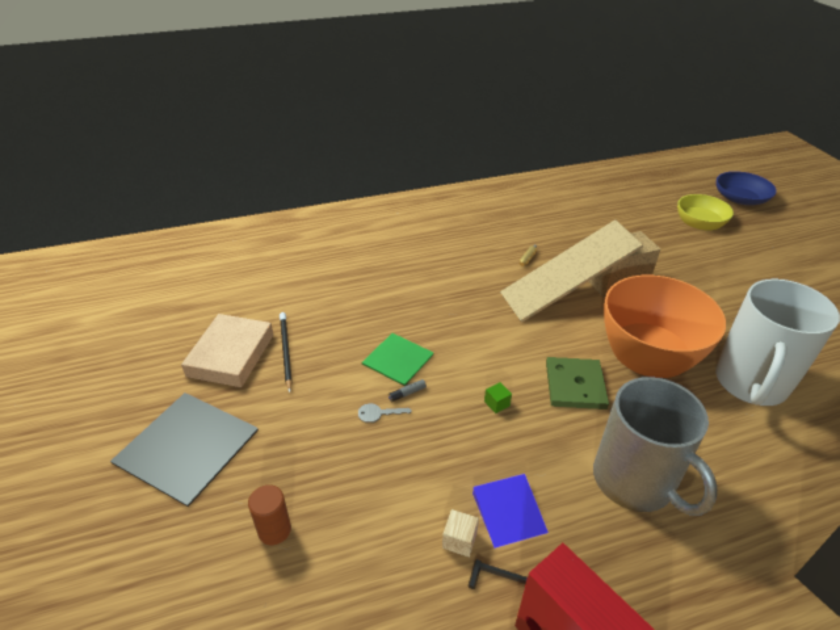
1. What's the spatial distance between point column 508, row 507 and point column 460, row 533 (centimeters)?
6
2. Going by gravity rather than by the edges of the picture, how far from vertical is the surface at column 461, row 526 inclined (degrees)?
90
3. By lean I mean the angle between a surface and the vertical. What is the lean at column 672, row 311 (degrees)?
21
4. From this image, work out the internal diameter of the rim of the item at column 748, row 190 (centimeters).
9
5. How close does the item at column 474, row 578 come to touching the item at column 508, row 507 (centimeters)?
2
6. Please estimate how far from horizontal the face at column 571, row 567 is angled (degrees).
0
